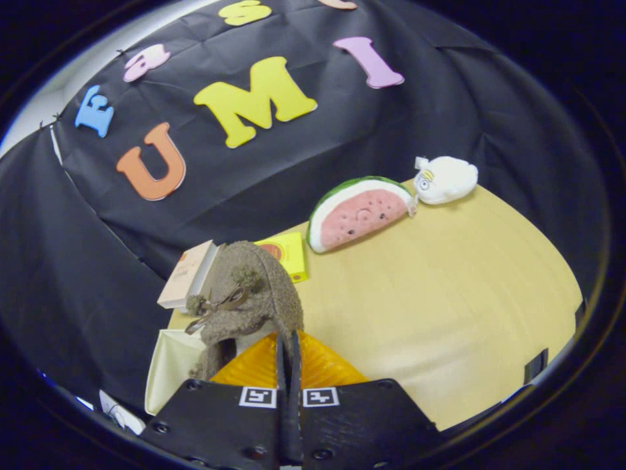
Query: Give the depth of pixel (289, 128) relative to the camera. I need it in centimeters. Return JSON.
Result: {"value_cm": 64.2}
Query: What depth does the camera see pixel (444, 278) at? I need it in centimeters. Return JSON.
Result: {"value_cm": 36.6}
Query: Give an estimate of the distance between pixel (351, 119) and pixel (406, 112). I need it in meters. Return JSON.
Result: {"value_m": 0.242}
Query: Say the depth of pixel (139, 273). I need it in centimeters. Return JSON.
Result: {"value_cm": 80.3}
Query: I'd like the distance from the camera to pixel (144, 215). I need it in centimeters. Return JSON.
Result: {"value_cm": 73.7}
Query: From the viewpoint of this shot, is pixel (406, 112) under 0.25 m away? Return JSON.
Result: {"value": false}
